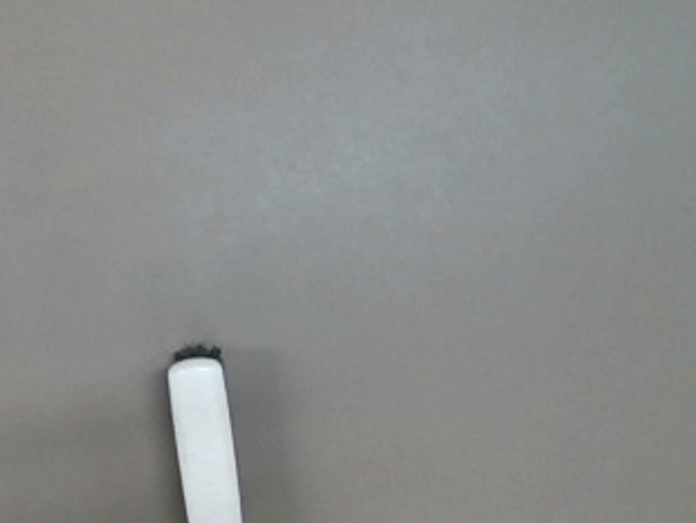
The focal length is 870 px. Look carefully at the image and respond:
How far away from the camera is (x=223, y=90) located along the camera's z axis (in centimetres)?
63.5

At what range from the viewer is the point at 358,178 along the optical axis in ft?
2.126

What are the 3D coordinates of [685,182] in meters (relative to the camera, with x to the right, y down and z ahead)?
(0.242, -0.056, 0.679)

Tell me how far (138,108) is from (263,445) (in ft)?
0.870

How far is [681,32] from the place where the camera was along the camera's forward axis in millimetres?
676

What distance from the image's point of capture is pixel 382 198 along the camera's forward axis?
0.650m

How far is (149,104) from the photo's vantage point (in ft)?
2.061

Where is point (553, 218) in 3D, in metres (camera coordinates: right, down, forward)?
(0.147, -0.030, 0.667)

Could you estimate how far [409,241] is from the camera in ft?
2.143

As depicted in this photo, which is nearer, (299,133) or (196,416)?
(196,416)

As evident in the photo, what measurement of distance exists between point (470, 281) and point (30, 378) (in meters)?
0.334

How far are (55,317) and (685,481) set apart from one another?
0.488m

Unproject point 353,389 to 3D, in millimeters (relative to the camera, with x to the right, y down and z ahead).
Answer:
(3, 96, 650)

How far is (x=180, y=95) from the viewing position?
63.1 cm

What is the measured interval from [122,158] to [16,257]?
4.21 inches

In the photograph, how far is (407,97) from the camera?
2.139ft

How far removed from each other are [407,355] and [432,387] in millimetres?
30

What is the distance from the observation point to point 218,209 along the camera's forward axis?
635mm

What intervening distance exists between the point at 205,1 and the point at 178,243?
176 mm

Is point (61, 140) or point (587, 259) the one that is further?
point (587, 259)
